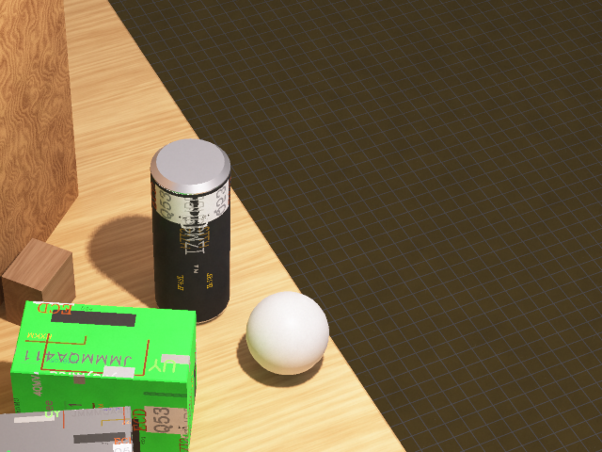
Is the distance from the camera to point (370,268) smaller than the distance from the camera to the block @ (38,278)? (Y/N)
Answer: N
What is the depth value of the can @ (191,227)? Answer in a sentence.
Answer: Seen from the camera, the can @ (191,227) lies at a depth of 1136mm.
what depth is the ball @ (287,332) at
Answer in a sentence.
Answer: The camera sees the ball @ (287,332) at a depth of 1139mm.
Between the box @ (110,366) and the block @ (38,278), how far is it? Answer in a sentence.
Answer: Taking depth into account, the block @ (38,278) and the box @ (110,366) are 123mm apart.
